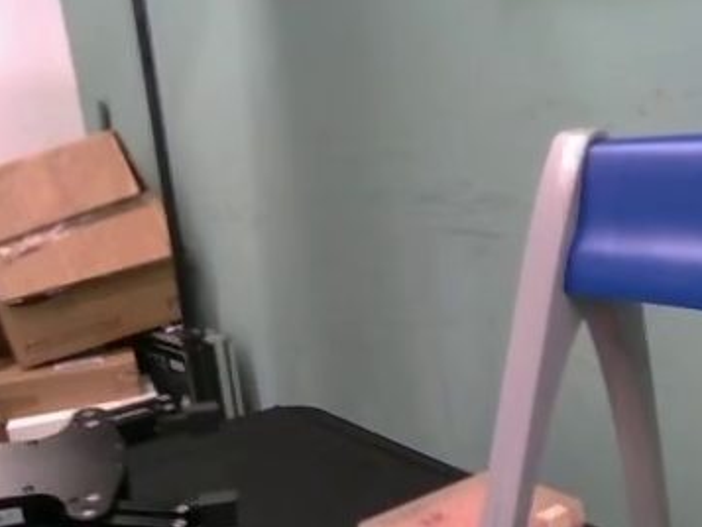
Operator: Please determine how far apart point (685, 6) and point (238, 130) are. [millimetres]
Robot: 983 millimetres
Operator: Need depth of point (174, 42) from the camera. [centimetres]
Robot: 172.7 centimetres
